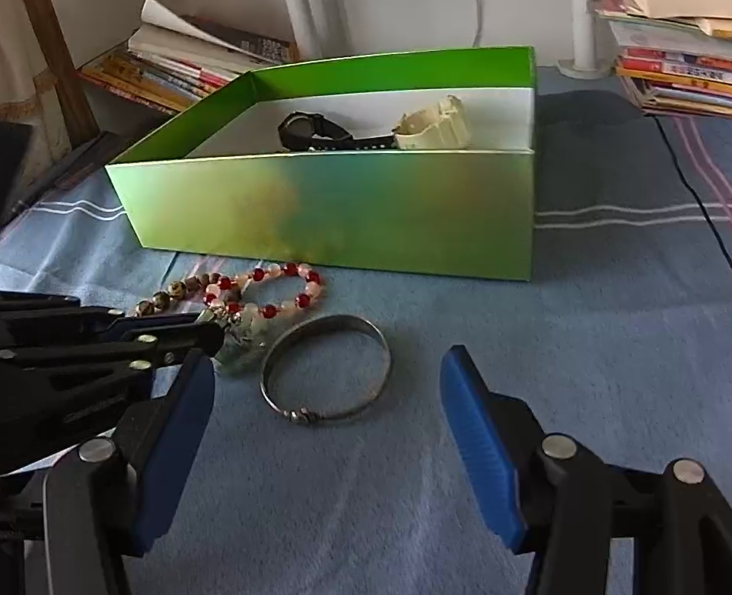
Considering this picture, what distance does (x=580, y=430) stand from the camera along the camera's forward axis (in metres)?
0.166

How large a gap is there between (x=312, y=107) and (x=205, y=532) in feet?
1.204

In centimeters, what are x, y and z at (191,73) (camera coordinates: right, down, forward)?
(-21.2, -26.9, 49.4)

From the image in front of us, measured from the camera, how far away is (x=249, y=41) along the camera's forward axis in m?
0.545

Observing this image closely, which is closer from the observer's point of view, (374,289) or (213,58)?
(374,289)

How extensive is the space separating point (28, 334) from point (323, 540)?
144 mm

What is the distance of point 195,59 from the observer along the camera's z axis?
47.6cm

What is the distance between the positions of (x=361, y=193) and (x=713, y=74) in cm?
34.3

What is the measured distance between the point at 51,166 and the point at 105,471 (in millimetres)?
584

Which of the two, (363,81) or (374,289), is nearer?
(374,289)

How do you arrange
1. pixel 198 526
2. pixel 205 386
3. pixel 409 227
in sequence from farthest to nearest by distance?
pixel 409 227 → pixel 198 526 → pixel 205 386

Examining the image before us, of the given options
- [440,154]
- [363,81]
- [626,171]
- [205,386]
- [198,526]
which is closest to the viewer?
[205,386]

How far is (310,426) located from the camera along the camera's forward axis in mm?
193

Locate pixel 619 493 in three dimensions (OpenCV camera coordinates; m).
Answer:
(0.047, 0.038, 0.073)

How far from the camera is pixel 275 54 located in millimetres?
529

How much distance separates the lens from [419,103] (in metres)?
0.374

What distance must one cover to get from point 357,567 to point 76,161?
0.586 metres

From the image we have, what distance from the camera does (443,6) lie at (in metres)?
0.513

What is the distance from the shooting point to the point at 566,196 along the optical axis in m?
0.283

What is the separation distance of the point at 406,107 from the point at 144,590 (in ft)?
1.258

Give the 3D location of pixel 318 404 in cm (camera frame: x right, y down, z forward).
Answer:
(-2.0, 4.7, 20.0)

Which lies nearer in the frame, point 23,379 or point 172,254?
point 23,379

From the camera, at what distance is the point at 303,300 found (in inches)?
9.57
